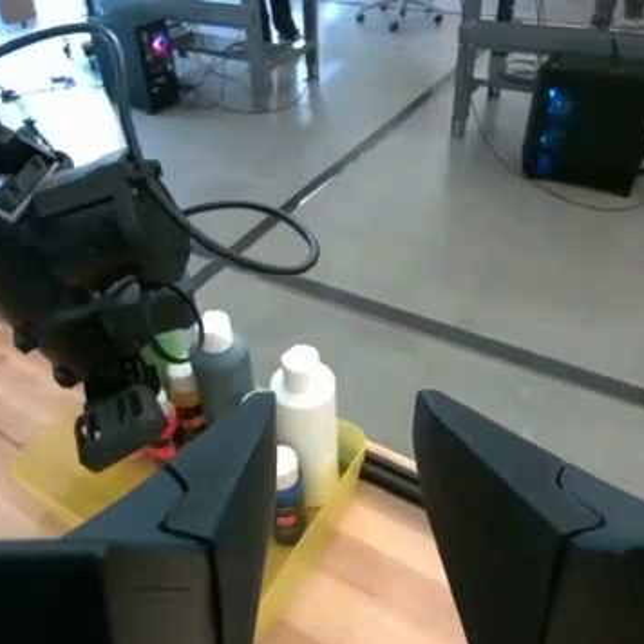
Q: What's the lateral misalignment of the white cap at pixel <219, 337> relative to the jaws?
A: 7.7 centimetres left
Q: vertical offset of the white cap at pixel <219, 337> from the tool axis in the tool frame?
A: 12.1 centimetres down
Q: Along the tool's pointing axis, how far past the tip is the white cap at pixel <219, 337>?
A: approximately 33.4 centimetres
